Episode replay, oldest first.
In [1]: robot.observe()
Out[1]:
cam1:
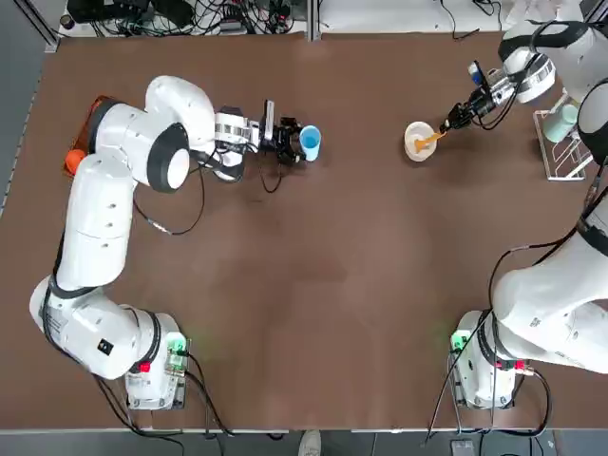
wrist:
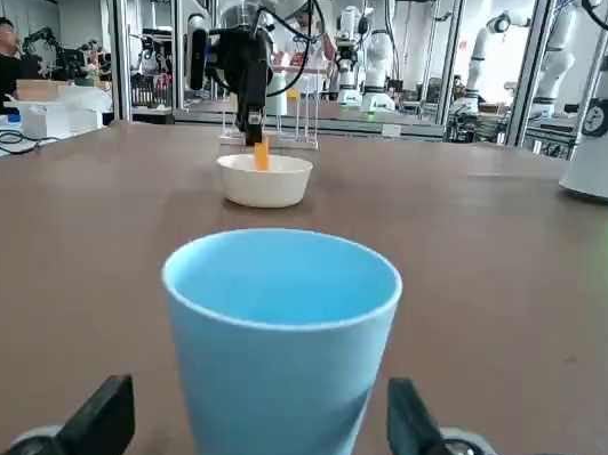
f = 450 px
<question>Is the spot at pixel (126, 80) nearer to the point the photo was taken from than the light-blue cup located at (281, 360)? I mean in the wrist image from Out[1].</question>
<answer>no</answer>
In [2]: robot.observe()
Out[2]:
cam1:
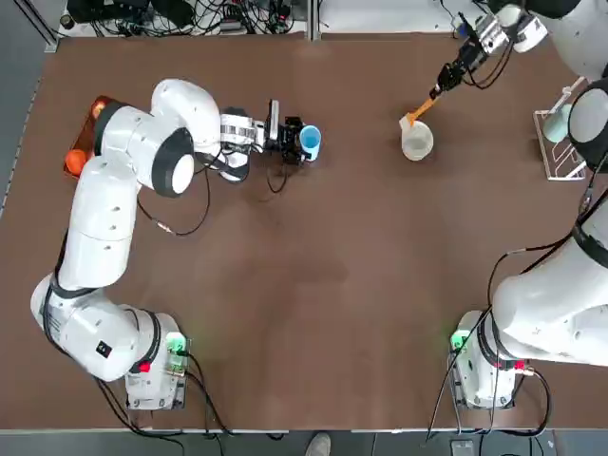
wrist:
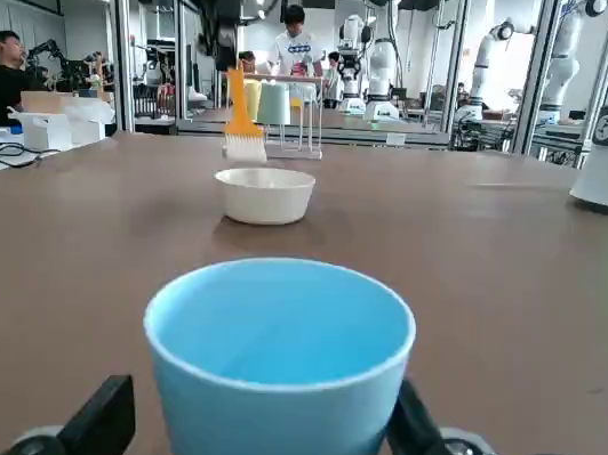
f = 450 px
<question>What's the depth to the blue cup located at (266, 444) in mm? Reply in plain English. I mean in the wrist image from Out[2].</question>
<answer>The depth is 101 millimeters.</answer>
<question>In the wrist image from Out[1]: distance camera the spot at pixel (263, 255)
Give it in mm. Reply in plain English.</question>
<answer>That's 179 millimeters.</answer>
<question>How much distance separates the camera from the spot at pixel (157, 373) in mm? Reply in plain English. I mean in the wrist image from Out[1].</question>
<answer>About 220 millimeters.</answer>
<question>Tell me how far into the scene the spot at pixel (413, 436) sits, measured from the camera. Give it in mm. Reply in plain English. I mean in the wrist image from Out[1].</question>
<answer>Estimated at 108 millimeters.</answer>
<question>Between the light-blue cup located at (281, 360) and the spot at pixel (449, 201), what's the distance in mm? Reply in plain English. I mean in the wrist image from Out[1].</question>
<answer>Around 559 millimeters.</answer>
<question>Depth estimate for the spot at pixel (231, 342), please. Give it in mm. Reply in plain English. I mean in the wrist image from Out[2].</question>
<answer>Somewhere near 158 millimeters.</answer>
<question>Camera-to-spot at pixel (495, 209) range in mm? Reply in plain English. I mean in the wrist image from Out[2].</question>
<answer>Depth: 649 millimeters.</answer>
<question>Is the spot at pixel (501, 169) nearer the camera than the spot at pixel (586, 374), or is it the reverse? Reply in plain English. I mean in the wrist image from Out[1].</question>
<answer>Going with the spot at pixel (586, 374).</answer>
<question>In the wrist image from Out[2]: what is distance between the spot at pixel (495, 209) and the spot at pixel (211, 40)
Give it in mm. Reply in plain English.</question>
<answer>That's roughly 451 millimeters.</answer>
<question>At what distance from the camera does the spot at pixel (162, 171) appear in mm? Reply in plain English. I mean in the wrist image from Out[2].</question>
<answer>It's 768 millimeters away.</answer>
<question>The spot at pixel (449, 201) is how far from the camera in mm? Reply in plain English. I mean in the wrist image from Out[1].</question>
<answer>Looks like 629 millimeters.</answer>
